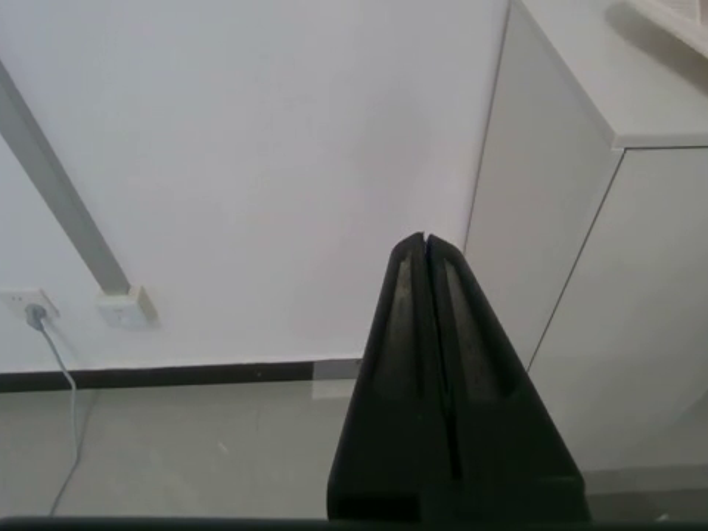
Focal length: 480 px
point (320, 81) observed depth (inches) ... 19.9
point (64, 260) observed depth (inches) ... 26.4
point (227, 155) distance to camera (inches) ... 22.2
